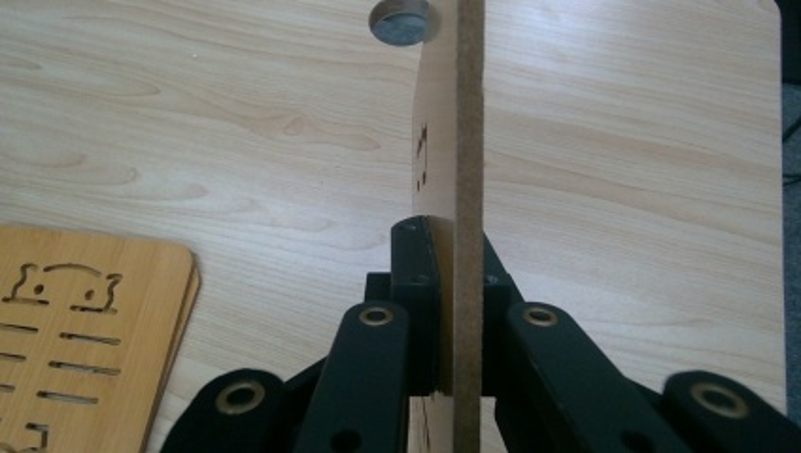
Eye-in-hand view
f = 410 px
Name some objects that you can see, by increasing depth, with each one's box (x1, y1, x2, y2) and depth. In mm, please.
1. round metal object: [691, 381, 748, 419]; 71 mm
2. round metal object: [215, 379, 266, 415]; 74 mm
3. round metal object: [523, 308, 557, 327]; 96 mm
4. round metal object: [359, 308, 393, 327]; 96 mm

